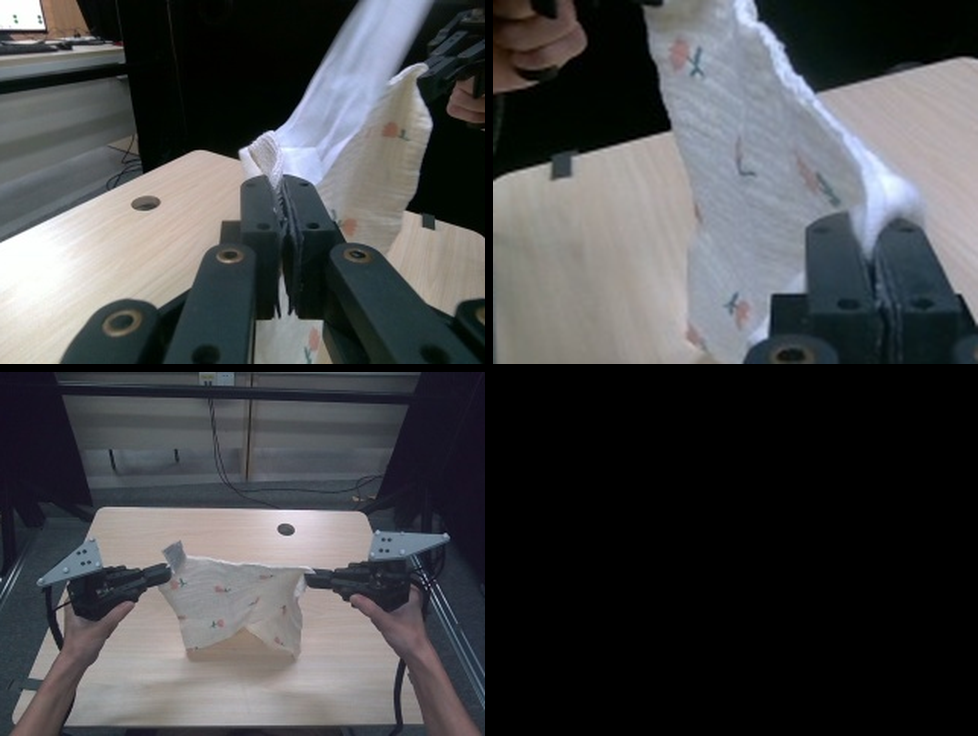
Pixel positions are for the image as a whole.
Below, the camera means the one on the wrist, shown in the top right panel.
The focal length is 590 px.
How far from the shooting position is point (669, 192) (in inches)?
22.69

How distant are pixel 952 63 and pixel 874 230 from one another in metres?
0.703

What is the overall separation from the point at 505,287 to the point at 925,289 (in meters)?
0.473

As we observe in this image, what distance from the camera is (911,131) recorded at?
24.41 inches

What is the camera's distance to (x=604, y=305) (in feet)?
1.523

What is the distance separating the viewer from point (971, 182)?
536mm

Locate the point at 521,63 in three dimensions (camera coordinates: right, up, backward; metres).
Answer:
(-0.123, 0.068, -0.364)

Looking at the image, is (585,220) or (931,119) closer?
(585,220)

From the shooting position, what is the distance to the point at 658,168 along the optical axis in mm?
613

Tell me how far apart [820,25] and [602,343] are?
0.920 metres

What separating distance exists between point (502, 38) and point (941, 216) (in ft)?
1.189

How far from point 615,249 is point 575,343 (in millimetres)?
102

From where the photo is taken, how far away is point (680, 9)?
10.65 inches

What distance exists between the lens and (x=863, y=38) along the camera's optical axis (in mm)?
1238

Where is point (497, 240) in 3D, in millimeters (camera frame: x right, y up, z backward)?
(-210, -54, -550)

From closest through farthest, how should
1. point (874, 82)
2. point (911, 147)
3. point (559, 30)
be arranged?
point (559, 30)
point (911, 147)
point (874, 82)

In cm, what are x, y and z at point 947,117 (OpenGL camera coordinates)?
(23.5, 7.2, -63.2)

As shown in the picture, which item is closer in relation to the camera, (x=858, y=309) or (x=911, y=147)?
(x=858, y=309)

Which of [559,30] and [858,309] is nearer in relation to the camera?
[858,309]

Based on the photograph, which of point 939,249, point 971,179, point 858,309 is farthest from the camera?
point 971,179

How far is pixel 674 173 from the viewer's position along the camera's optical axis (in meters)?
0.604

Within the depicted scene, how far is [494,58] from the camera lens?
14.55 inches

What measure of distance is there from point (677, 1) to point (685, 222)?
0.290 metres
